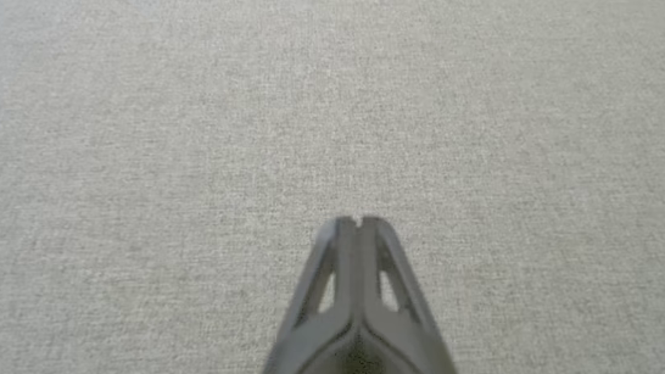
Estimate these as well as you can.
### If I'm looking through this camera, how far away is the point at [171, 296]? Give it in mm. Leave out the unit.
198

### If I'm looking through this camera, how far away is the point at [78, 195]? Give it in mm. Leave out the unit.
230

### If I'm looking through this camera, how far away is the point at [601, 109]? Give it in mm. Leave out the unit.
268

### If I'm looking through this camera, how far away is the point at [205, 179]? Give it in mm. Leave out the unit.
235

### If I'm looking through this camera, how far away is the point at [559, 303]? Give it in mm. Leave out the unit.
197

